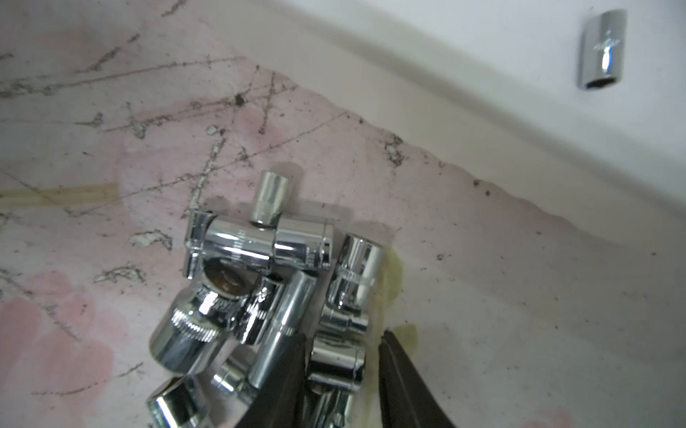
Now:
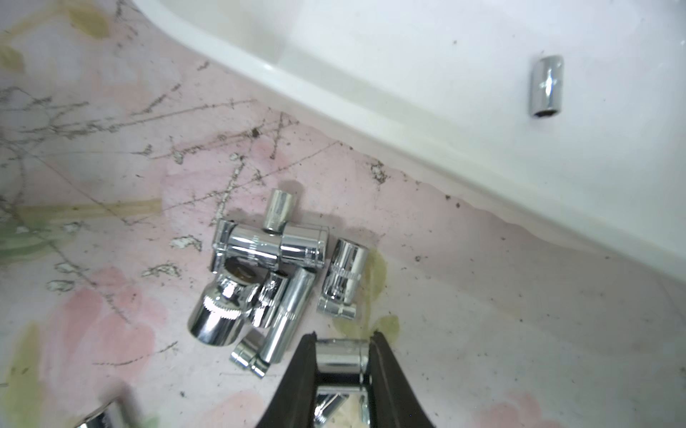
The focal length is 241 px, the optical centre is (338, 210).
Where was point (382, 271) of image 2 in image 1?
[398, 272]
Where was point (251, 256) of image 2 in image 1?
[236, 256]
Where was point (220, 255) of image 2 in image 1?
[195, 255]
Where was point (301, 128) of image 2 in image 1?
[298, 95]
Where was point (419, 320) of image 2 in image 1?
[440, 330]
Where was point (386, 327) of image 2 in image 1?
[402, 338]
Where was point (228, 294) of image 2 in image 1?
[205, 309]
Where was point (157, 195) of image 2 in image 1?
[111, 179]
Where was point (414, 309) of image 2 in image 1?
[434, 317]
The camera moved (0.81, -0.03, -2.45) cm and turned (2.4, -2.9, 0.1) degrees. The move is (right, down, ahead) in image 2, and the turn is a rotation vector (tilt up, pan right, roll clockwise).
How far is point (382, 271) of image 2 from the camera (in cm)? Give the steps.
Match in image 1: (398, 272)
Lens distortion: small
With the camera's turn undone = (398, 272) rotated by (-2.4, 2.9, -0.1) degrees = (412, 284)
Disparity in x = 412 − 382 = 30 px
Pixels from centre = 412 − 338 = 74 px
Depth = (focal length × move right − pixels from centre × move ahead) / disparity = (241 × 0.81 − 74 × (-2.45)) / 30 = (195.21 − (-181.3)) / 30 = 376.51 / 30 = 12.6 cm
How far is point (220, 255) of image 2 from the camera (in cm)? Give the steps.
Match in image 1: (195, 255)
Lens distortion: small
With the camera's turn undone = (195, 255) rotated by (-2.4, 2.9, -0.1) degrees = (210, 264)
Disparity in x = 210 − 220 = -10 px
Pixels from centre = 210 − 338 = -128 px
Depth = (focal length × move right − pixels from centre × move ahead) / disparity = (241 × 0.81 − (-128) × (-2.45)) / (-10) = (195.21 − 313.6) / (-10) = -118.39 / (-10) = 11.8 cm
